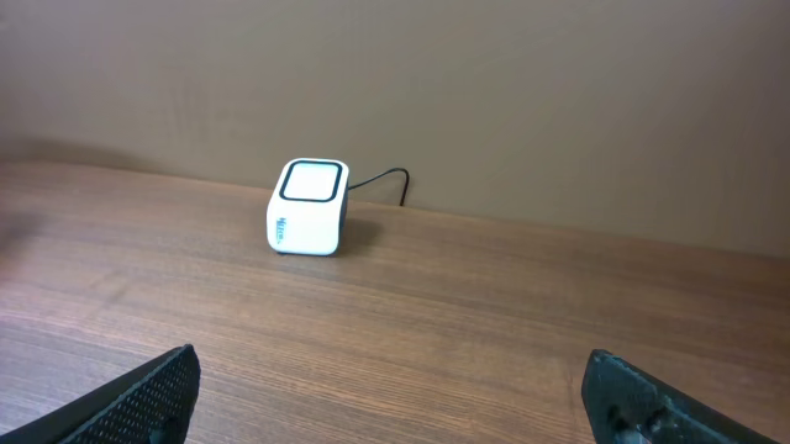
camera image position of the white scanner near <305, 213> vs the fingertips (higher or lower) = higher
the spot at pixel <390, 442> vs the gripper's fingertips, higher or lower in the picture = lower
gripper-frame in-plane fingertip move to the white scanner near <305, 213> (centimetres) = left: 10.5, then down: 12.1
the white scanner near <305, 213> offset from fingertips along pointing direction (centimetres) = 36.9
